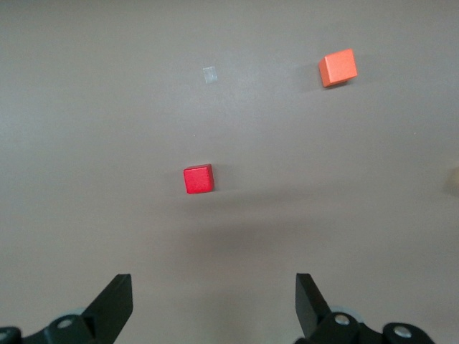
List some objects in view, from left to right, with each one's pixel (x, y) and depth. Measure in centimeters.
red cube: [198, 179]; 54.3 cm
clear plastic square: [210, 75]; 55.6 cm
orange cube: [340, 67]; 50.2 cm

